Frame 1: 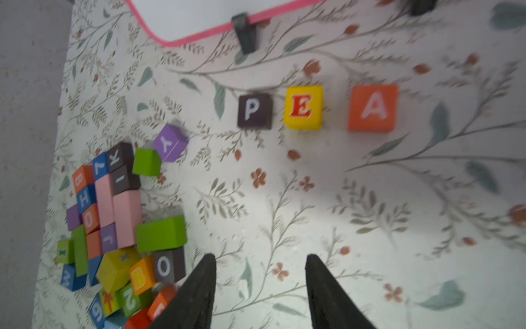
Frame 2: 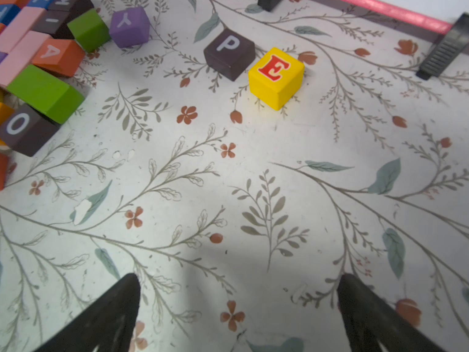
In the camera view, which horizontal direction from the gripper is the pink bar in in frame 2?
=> right
